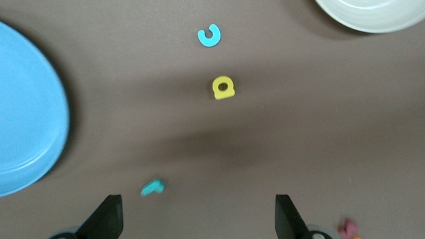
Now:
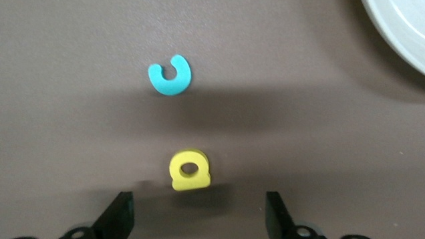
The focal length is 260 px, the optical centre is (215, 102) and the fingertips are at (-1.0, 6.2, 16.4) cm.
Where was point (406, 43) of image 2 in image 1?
[332, 8]
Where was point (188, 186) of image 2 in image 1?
[223, 96]
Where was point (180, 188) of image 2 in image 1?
[219, 98]
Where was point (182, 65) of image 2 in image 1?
[215, 29]
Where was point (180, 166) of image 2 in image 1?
[218, 85]
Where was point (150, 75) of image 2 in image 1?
[199, 36]
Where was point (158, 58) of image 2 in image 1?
[201, 26]
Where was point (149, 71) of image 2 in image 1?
[198, 34]
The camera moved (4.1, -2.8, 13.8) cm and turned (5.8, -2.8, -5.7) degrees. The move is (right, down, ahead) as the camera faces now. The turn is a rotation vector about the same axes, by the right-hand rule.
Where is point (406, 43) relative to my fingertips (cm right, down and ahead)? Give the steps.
Same point in image 1: (332, 8)
Lens distortion: small
With the camera's turn undone = (332, 8) rotated by (-5.8, 2.8, 5.7) degrees = (351, 47)
Shift in x = 351 - 406 = -55 px
Pixels from centre = 351 - 215 = 136 px
Depth = (focal length × move right - pixels from centre × move ahead) / shift = (260 × 4.1 - 136 × 13.8) / (-55) = (1066 - 1876.8) / (-55) = -810.8 / (-55) = 14.7 cm
Right of the camera = (x - centre x) × depth / focal length = (406 - 215) × 14.7 / 260 = 10.8 cm
Down from the camera = (y - centre y) × depth / focal length = (43 - 102) × 14.7 / 260 = -3.3 cm
From the fingertips = (right, down, depth) - fingertips = (10.8, -3.3, 14.7) - (-1.0, 6.2, 16.4) = (11.8, -9.5, -1.7) cm
Would closing now pinch that exact spot? no
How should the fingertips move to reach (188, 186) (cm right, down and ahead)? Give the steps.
Same point in image 1: (223, 96)
Lens distortion: small
With the camera's turn undone = (223, 96) rotated by (-5.8, 2.8, 5.7) degrees = (235, 124)
Shift in y = 124 - 186 = -62 px
Pixels from centre = 124 - 102 = 22 px
Depth = (focal length × move down - pixels from centre × move ahead) / shift = (260 × (-2.8) - 22 × 13.8) / (-62) = (-728 - 303.6) / (-62) = -1031.6 / (-62) = 16.6 cm
Right of the camera = (x - centre x) × depth / focal length = (188 - 215) × 16.6 / 260 = -1.7 cm
Down from the camera = (y - centre y) × depth / focal length = (186 - 102) × 16.6 / 260 = 5.4 cm
From the fingertips = (right, down, depth) - fingertips = (-1.7, 5.4, 16.6) - (-1.0, 6.2, 16.4) = (-0.7, -0.8, 0.2) cm
Would closing now pinch that exact spot? yes
